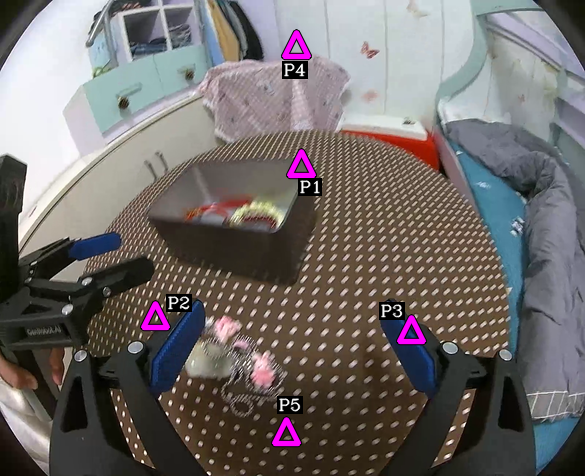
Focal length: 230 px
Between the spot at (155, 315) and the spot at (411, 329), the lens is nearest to the spot at (411, 329).
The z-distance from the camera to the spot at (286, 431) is 4.2 in.
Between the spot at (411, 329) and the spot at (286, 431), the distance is 4.2 in.
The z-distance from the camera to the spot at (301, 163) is 7.8 in.
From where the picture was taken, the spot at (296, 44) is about 44.2 in away.
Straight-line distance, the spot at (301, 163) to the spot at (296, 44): 61.6 in.
